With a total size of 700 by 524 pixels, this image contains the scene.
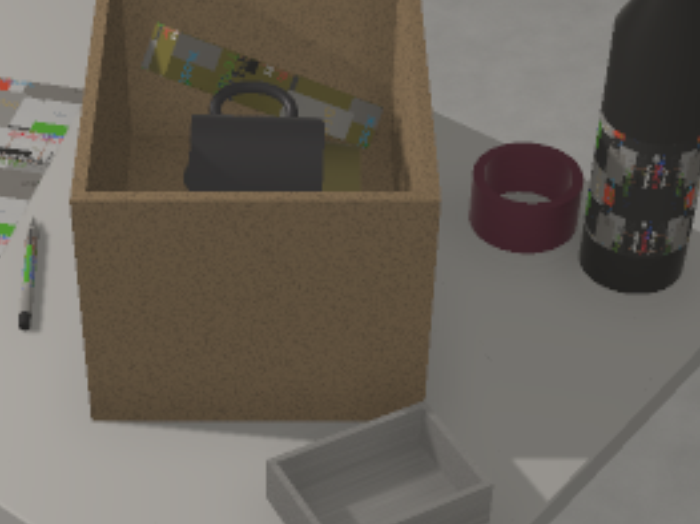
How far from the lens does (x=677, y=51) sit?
1.404 metres

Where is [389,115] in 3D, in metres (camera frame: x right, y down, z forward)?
(0.036, -0.133, 1.699)

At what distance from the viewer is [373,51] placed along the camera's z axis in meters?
1.653

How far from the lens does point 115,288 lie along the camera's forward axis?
1.335 m

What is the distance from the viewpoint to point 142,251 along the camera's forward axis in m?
1.313

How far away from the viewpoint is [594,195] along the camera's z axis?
152.5 cm

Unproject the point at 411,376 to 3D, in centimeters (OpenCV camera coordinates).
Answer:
(4.7, 8.7, 140.1)

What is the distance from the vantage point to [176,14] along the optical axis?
5.317 feet

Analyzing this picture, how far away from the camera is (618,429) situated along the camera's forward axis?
1435 millimetres

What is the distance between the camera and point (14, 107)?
1.738m

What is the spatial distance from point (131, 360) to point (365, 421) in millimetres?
192

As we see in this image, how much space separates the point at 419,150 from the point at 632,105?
0.190 m

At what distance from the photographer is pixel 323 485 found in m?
1.375

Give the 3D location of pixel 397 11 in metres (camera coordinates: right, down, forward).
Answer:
(0.041, -0.216, 1.612)
